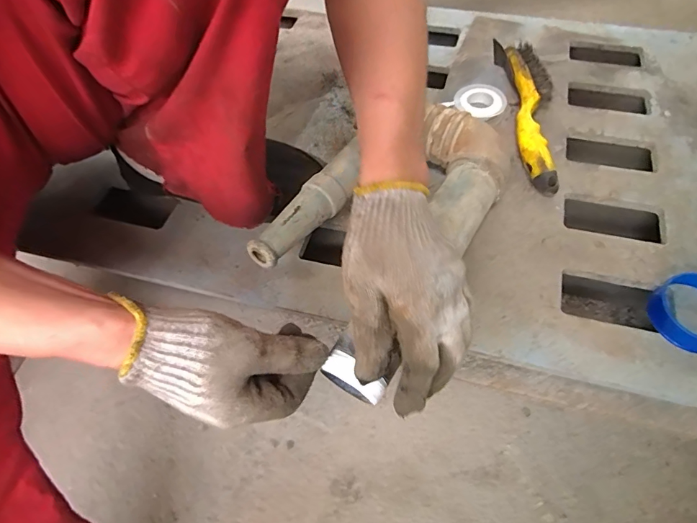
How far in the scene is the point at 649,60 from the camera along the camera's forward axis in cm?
59.1

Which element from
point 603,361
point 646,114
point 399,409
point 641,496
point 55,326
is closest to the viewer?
point 55,326

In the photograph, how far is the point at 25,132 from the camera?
0.375m

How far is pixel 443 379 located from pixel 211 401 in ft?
0.549

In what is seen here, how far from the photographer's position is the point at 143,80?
268mm

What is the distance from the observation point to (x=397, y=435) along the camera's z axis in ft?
2.444

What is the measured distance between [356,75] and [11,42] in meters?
0.229

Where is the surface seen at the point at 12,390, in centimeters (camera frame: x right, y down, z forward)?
(-31.9, 12.4, 42.1)

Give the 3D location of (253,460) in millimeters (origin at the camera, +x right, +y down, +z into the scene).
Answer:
(-175, 371, 782)

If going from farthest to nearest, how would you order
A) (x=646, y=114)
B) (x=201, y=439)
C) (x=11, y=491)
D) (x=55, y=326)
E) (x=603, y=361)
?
1. (x=201, y=439)
2. (x=646, y=114)
3. (x=11, y=491)
4. (x=603, y=361)
5. (x=55, y=326)

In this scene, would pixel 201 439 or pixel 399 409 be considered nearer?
pixel 399 409

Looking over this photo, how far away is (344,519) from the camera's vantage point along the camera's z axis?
27.67 inches

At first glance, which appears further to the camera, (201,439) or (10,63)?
(201,439)

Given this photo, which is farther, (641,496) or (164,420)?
(164,420)

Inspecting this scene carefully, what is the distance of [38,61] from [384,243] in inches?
9.76

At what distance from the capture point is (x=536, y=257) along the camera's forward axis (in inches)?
17.07

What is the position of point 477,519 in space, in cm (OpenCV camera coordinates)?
(20.8, 41.4, 64.5)

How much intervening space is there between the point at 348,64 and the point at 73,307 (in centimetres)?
28.5

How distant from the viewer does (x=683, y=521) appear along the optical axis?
59.9 centimetres

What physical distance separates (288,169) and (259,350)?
0.233 m

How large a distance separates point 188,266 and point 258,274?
8.2cm

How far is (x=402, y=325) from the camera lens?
11.62 inches

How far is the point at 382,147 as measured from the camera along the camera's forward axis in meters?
0.312
